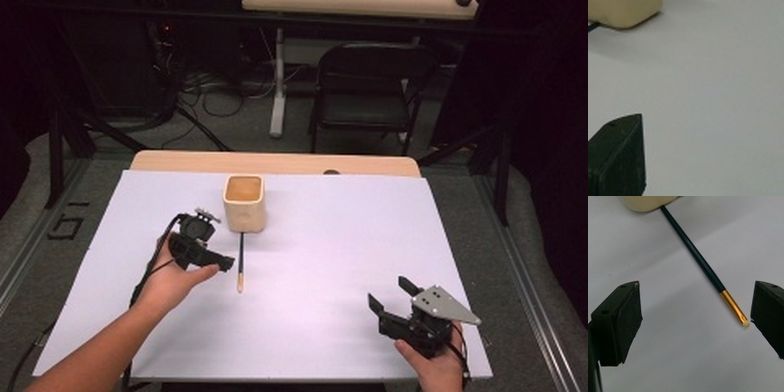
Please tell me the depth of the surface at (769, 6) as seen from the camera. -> Approx. 43.1 cm.
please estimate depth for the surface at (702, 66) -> Approx. 32.0 cm.
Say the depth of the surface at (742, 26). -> Approx. 38.7 cm.
